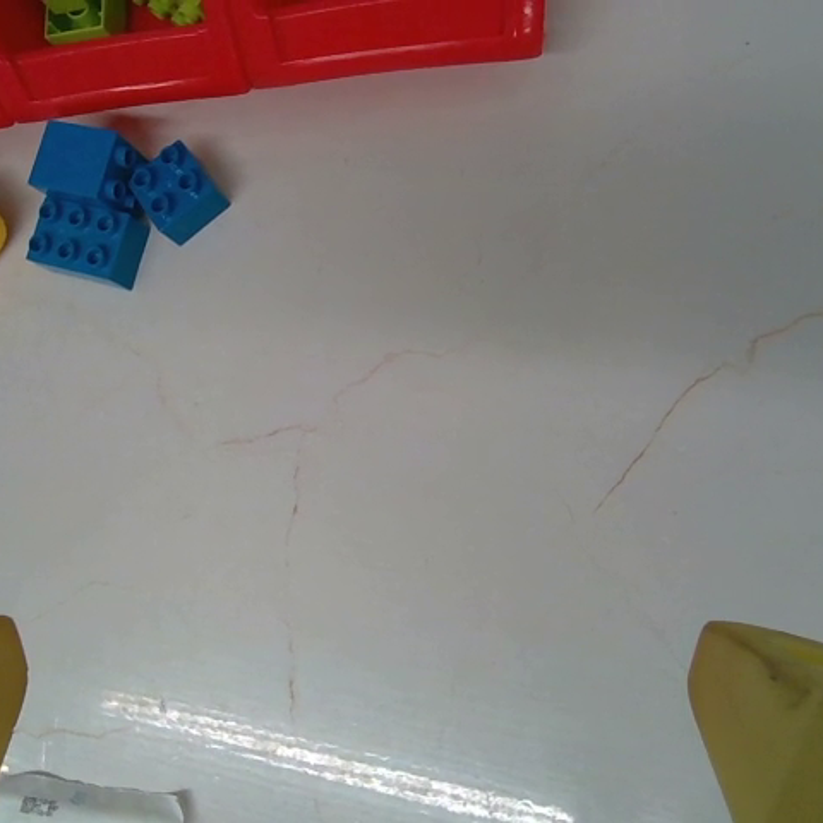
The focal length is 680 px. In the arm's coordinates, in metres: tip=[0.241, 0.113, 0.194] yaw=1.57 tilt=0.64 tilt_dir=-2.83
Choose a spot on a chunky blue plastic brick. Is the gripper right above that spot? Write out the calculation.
Chunky blue plastic brick: at (174, 189)
Spot straight below the gripper: (459, 557)
Gap right in the image ~ -0.120 m
Gap up in the image ~ 0.160 m
Image right, in the arm's axes = (cos(yaw), sin(yaw)) = (cos(1.57), sin(1.57)) = (0.001, 1.000)
Image up, in the arm's axes = (-sin(yaw), cos(yaw)) = (-1.000, 0.001)
Move = gap right * image right + gap up * image up = -0.120 * (0.001, 1.000) + 0.160 * (-1.000, 0.001) = (-0.160, -0.120) m
Target = tip + move = (0.241, 0.113) + (-0.160, -0.120) = (0.081, -0.007) m
Length of the move = sqrt((-0.160)**2 + (-0.120)**2) = 0.200 m
Lined up (within 0.02 m)? 0.200 >= 0.02, so no
